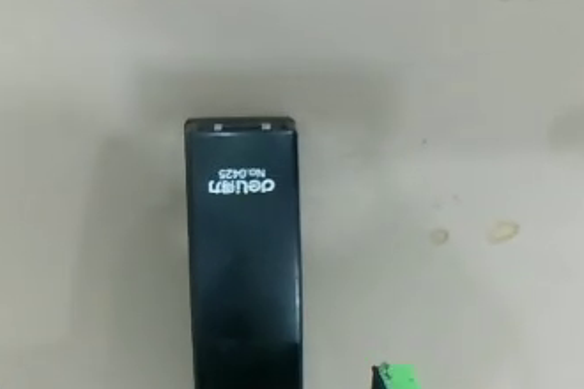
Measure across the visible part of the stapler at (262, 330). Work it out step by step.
Actual size: about 2.8 cm
Opposite edges: (192, 333), (302, 329)
Apparent size = sqrt((302 - 192)^2 + (333 - 329)^2) = 110 px
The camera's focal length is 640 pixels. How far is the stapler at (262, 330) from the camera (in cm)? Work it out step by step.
Distance = focal length * actual size / apparent size = 640 * 2.8 / 110 = 16.3 cm
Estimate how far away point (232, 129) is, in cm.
15.5
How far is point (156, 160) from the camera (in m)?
0.189
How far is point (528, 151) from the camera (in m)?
0.193
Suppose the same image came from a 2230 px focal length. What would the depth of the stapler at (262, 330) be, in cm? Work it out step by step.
Distance = focal length * actual size / apparent size = 2230 * 2.8 / 110 = 56.8 cm
